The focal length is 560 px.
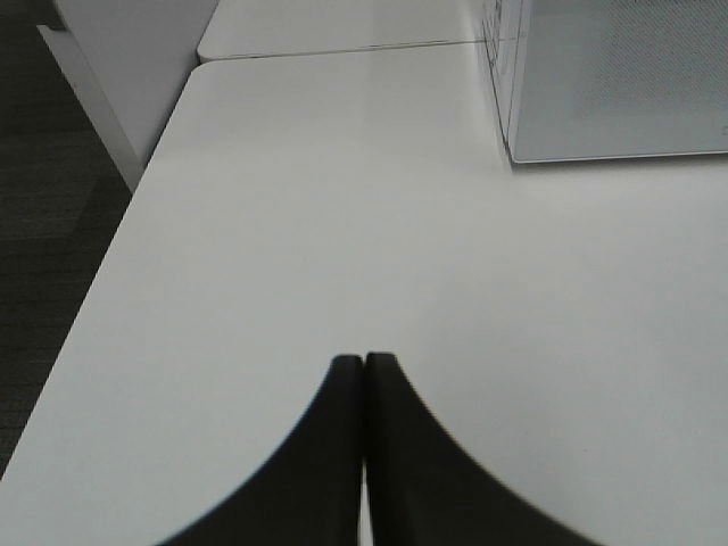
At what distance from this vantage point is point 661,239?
0.458m

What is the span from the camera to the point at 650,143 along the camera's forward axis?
0.494m

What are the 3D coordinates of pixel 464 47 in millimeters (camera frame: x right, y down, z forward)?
(129, -253, 708)

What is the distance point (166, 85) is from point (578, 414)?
60.1 centimetres

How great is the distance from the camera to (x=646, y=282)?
43.2 centimetres

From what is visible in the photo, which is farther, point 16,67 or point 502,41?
point 16,67

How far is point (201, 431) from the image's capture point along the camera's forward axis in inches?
15.39

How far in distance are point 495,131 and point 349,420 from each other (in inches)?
21.09

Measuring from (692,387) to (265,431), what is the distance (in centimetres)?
28.5

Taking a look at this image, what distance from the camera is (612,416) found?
36.5 centimetres

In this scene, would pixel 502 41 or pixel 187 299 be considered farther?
pixel 502 41

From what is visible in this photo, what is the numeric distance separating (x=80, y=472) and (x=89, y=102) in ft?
1.237

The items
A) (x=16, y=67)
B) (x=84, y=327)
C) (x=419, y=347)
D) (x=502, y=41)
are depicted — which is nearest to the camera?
(x=419, y=347)

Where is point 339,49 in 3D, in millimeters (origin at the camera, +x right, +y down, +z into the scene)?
(-30, -264, 747)

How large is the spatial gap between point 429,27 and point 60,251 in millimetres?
1500

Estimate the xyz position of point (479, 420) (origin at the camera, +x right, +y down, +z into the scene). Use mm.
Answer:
(78, 114, 373)

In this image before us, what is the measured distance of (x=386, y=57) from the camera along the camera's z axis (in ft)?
2.351

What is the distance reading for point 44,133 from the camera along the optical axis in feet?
7.441

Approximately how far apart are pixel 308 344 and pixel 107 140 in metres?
0.364

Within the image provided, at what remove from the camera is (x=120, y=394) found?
1.379ft

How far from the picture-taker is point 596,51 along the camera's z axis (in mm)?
431

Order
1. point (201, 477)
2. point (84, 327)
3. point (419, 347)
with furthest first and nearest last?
point (84, 327), point (419, 347), point (201, 477)
